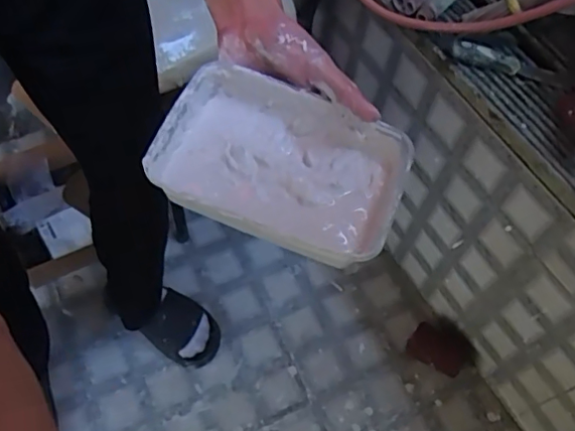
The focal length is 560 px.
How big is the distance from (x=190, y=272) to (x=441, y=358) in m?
0.557

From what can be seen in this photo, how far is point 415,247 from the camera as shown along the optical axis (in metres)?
1.181

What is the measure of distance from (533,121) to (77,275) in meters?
0.925

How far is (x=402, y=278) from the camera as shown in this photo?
1270mm

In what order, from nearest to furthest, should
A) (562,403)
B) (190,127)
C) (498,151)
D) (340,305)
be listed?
(190,127)
(498,151)
(562,403)
(340,305)

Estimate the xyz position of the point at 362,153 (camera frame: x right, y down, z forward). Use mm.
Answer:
(57, -47, 429)

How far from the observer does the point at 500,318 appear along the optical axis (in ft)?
3.344

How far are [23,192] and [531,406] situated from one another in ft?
3.654

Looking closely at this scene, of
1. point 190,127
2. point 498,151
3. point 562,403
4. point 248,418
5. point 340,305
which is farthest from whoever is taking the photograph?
point 340,305

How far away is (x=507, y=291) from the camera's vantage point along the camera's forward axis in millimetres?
971

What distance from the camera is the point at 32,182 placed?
1.232 meters

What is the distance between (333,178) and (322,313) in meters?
0.835

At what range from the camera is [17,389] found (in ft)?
0.951

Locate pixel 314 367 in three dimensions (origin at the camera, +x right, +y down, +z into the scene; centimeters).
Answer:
(5.6, 31.2, 116.3)

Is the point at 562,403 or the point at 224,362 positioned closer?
the point at 562,403

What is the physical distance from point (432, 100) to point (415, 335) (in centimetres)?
52.2

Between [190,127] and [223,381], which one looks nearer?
[190,127]

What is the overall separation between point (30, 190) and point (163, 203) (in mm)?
598

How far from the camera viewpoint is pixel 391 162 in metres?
0.422

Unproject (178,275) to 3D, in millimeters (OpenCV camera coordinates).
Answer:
(-235, 129, 1219)

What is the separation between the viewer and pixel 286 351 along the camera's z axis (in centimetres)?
117.9

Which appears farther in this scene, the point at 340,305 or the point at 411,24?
the point at 340,305

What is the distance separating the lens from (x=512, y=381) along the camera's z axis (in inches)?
42.26
